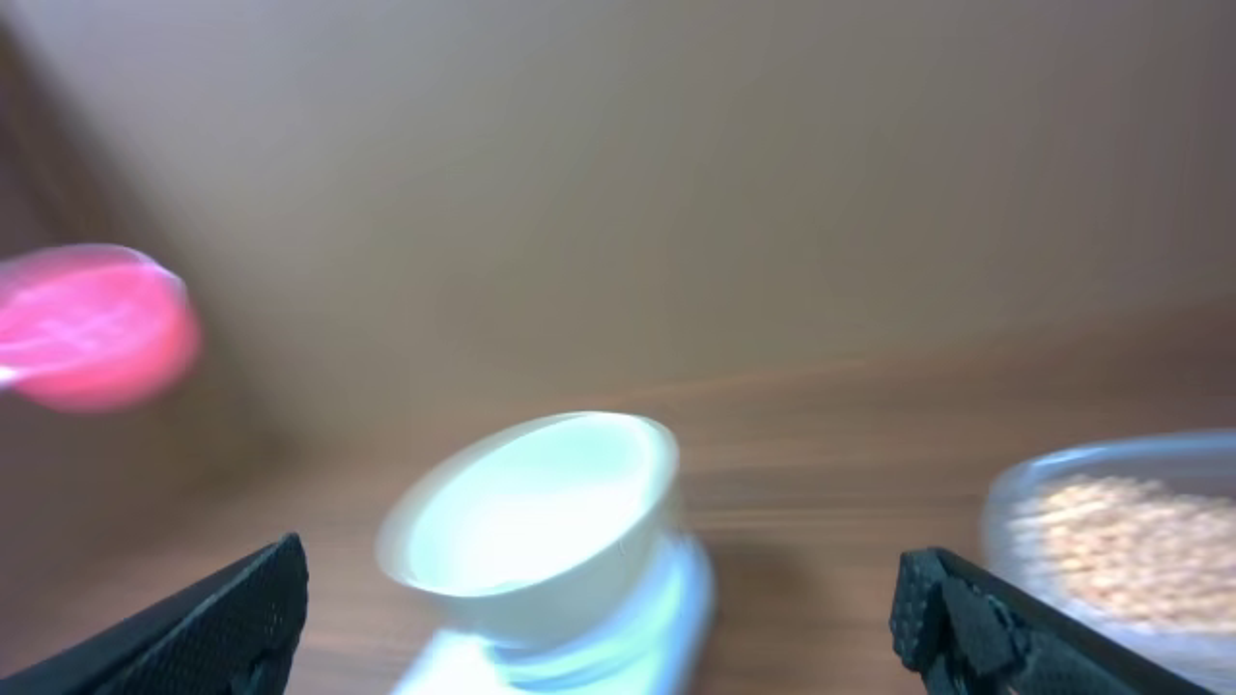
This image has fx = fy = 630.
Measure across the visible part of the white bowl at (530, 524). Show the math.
True span ≈ 16.1 cm
Opposite edges: (448, 623), (627, 415)
Span in the image = √((627 - 448)² + (623 - 415)²) = 274 px
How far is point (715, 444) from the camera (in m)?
0.545
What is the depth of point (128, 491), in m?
0.875
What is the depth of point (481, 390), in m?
0.817
